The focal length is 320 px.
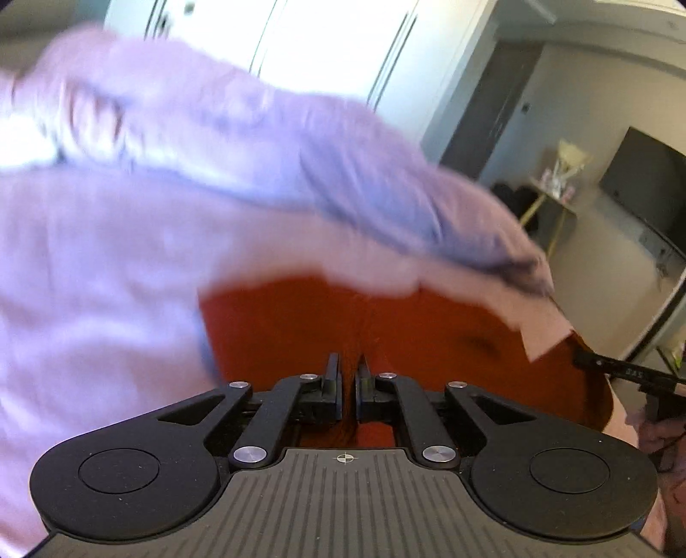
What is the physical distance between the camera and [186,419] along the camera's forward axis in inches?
2.95

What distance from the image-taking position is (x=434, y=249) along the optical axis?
67.2cm

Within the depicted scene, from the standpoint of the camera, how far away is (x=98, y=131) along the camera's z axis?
460mm

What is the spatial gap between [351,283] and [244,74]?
959 millimetres

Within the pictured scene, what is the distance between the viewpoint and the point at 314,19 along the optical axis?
6.194 feet

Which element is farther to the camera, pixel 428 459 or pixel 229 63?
pixel 229 63

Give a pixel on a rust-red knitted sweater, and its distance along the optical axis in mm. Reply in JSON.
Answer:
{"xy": [292, 322], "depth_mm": 365}

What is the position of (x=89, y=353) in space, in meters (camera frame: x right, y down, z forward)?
(-0.245, 0.066, 0.232)

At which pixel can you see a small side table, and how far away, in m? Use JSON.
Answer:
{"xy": [553, 202], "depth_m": 1.930}

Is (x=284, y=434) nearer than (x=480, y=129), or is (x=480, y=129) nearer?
(x=284, y=434)

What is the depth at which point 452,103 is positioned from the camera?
113.72 inches

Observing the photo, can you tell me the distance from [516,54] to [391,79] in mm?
1546

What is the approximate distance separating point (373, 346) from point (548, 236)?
2367 mm

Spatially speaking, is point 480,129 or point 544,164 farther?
point 480,129

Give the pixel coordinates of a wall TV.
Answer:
(643, 189)

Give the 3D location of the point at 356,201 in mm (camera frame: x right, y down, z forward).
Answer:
(25, -169, 640)

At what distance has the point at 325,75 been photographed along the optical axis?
2.263 metres

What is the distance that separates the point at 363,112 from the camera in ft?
3.690

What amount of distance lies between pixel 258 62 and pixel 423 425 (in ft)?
8.747

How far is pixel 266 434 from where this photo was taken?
2.65 inches
